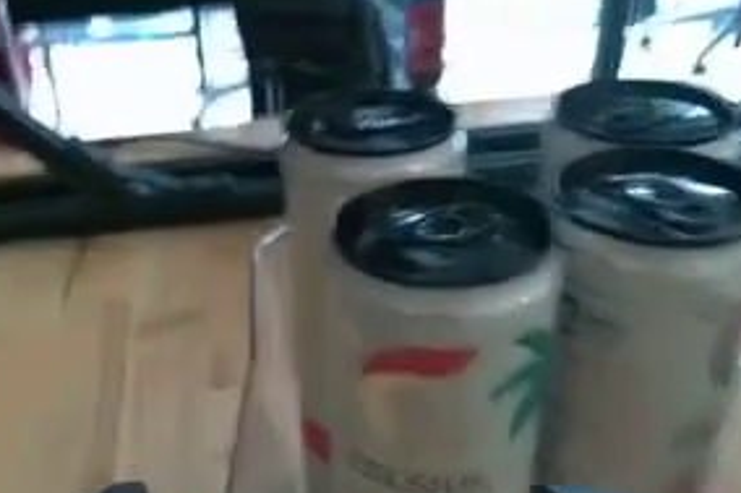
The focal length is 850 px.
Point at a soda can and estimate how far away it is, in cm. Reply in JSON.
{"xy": [656, 113], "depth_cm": 24.4}
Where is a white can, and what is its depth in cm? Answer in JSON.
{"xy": [666, 212], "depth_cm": 19.9}
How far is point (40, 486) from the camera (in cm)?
37.9
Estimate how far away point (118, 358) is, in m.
0.46
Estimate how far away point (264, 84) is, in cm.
53.4
